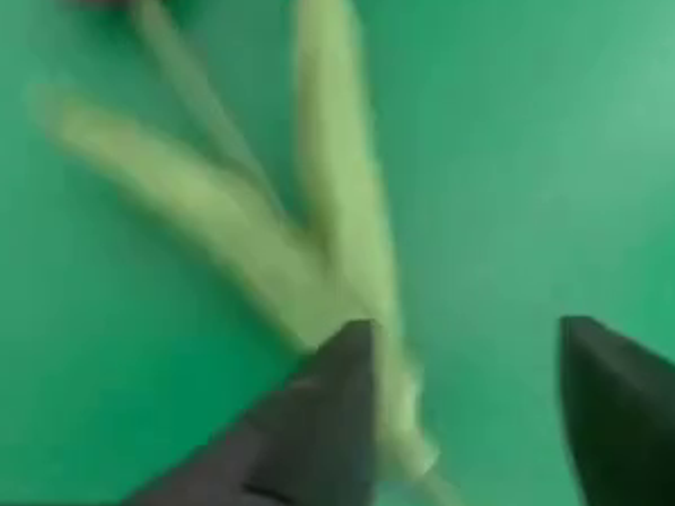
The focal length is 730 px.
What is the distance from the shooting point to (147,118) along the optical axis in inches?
6.38

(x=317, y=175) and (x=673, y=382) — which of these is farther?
(x=317, y=175)

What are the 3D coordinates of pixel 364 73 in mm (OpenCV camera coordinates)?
(6, -42, 169)

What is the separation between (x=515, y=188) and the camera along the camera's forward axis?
0.173 meters

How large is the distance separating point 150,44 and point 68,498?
3.82 inches

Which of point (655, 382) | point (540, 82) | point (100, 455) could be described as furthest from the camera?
point (540, 82)

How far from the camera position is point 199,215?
0.152 m

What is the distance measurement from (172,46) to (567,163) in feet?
0.315

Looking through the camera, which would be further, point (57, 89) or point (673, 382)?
point (57, 89)

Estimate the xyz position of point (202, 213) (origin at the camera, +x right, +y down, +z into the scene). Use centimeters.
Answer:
(-2.7, -0.8, 15.2)

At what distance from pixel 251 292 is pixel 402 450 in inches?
1.85

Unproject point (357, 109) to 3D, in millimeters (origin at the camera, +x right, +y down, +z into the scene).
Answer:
(5, -31, 160)

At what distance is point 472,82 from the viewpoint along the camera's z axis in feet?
0.570

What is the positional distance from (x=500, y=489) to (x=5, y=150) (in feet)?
0.428

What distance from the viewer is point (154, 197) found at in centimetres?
15.5

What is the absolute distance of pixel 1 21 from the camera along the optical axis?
16.1 cm

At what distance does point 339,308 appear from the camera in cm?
15.2

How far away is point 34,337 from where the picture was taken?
6.15 inches

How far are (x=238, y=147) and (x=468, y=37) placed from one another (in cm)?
6.2

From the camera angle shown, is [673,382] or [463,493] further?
[463,493]

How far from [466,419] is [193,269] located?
6.9 cm

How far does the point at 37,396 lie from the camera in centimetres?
15.5

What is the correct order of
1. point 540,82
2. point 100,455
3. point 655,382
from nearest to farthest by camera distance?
point 655,382
point 100,455
point 540,82
